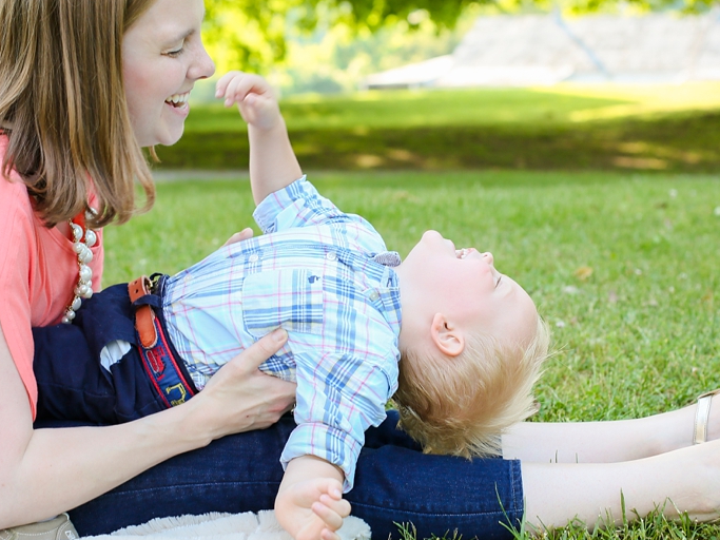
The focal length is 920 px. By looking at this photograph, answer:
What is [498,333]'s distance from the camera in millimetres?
2343

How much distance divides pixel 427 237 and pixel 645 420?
83 cm

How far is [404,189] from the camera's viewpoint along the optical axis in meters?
9.54

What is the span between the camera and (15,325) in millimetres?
1890

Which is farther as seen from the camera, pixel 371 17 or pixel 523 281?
pixel 371 17

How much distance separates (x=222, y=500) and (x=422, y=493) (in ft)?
1.61

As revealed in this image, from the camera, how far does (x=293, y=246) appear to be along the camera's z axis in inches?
92.6

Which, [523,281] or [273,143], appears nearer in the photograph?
[273,143]

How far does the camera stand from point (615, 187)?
8.25 m

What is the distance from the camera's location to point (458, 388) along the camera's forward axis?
2313 millimetres

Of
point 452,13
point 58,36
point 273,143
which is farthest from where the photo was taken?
point 452,13

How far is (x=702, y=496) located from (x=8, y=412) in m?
1.62

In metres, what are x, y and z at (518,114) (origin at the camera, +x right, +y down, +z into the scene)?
(3.74, -3.68, 21.89)

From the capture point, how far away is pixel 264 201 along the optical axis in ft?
8.95

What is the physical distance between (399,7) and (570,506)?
13.9 metres

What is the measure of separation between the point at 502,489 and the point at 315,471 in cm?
50

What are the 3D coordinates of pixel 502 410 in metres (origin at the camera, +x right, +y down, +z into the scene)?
(0.37, 0.36, 2.37)

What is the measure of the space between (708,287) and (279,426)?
118 inches

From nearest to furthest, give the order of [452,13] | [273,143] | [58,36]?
[58,36], [273,143], [452,13]

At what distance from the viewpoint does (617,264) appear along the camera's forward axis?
5073mm

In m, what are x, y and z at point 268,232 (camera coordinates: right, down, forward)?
(-0.28, -0.11, 2.78)

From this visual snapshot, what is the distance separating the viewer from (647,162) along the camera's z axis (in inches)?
543
